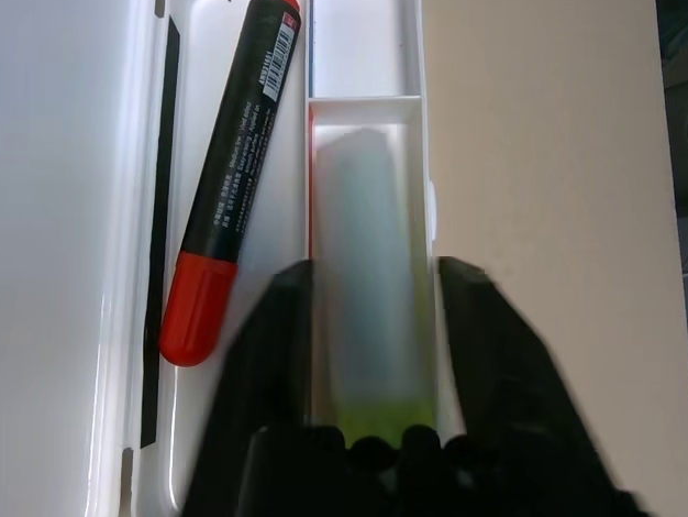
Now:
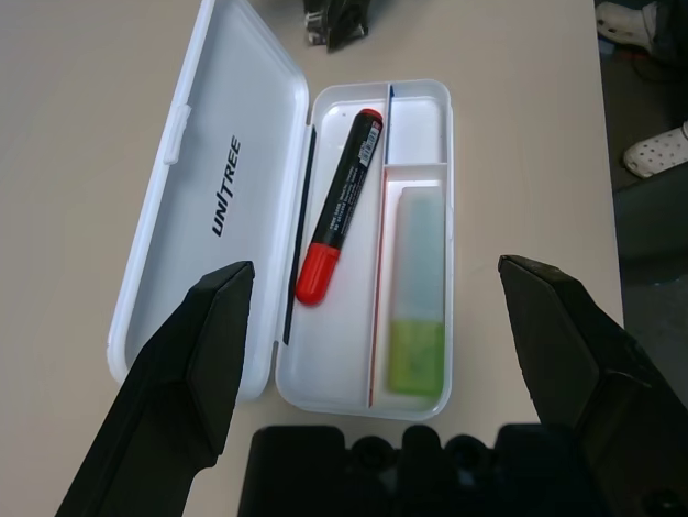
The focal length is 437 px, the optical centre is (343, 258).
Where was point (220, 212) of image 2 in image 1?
out of view
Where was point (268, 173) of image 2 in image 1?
[78, 118]
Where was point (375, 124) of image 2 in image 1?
[287, 19]
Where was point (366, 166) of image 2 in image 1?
[275, 100]
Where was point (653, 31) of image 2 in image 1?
out of view
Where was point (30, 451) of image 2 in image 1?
out of view
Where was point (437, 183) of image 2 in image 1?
[401, 130]
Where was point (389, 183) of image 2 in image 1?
[318, 131]
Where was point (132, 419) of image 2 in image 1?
on the gripper
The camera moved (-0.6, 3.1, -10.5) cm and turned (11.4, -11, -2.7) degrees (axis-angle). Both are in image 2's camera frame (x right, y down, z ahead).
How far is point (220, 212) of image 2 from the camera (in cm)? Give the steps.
Match in image 1: out of view, so can't triangulate
Depth ≈ 20.6 cm
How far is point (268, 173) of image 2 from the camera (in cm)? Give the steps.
Match in image 1: (78, 118)
Lens distortion: small
Without the rotation = (78, 118) rotated by (-11.4, 11, 2.7) degrees = (194, 208)
Parallax in x = 194 - 268 = -74 px
Pixels from centre = 194 - 343 = -149 px
Depth = (focal length * move right - pixels from centre * move ahead) / parallax = (437 * (-0.6) - (-149) * (-10.5)) / (-74) = (-262.2 - 1564.5) / (-74) = -1826.7 / (-74) = 24.7 cm
